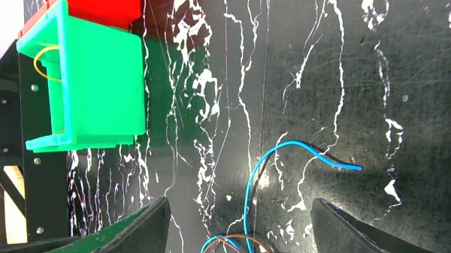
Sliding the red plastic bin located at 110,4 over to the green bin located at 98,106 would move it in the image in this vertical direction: down.
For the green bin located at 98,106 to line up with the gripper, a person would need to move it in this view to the right.
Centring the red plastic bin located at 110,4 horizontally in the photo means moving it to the right.
